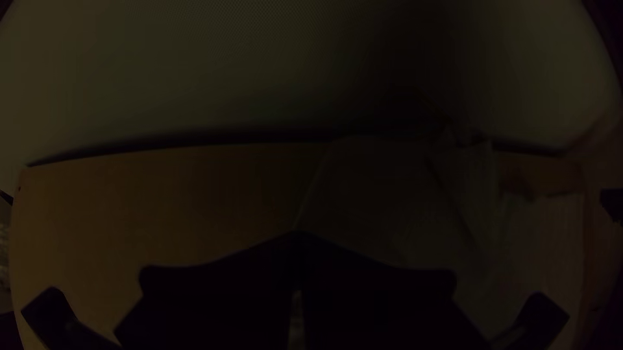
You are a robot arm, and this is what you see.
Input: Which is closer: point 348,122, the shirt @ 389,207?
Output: It's the shirt @ 389,207.
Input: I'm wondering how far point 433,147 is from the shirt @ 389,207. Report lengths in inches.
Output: Around 2.2 inches, point to point.
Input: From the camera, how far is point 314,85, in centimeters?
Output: 13.3 centimeters.
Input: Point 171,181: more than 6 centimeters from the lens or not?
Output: yep
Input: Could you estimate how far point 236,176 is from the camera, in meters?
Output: Estimated at 0.134 meters.
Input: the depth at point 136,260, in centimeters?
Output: Depth: 10.7 centimeters.
